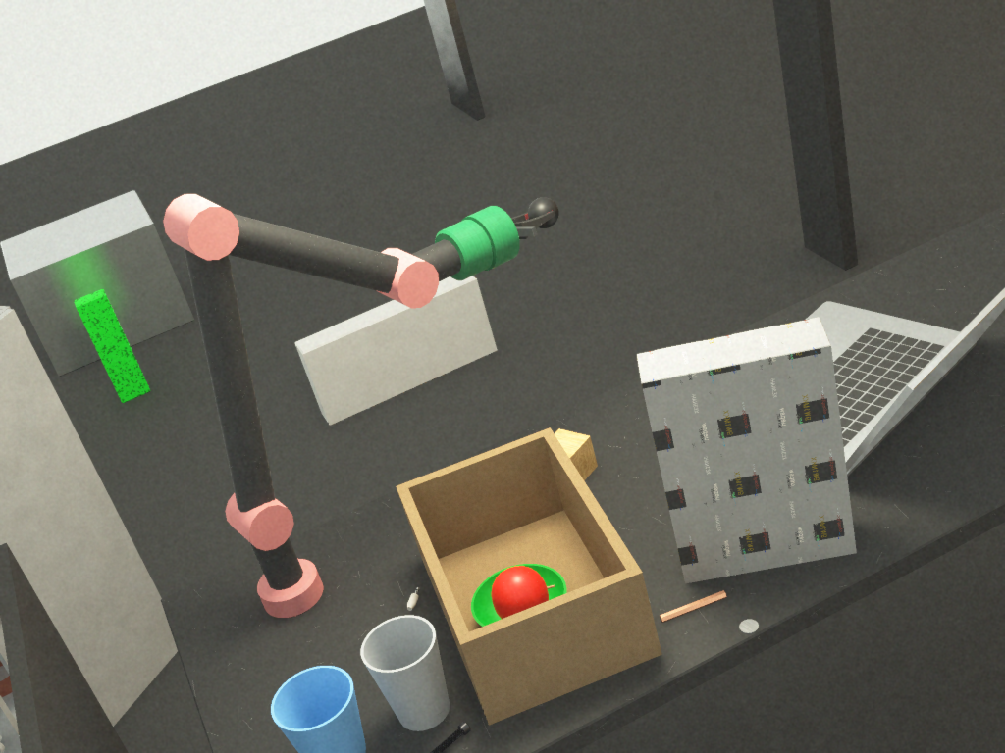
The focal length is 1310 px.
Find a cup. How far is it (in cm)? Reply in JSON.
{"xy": [413, 682], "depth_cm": 135.0}
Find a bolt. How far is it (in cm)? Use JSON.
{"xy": [452, 737], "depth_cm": 137.0}
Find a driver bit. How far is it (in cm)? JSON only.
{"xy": [693, 606], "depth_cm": 144.8}
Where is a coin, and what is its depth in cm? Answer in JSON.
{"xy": [749, 627], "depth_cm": 140.9}
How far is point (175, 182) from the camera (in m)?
4.72
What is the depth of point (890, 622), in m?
2.20
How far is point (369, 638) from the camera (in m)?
1.39
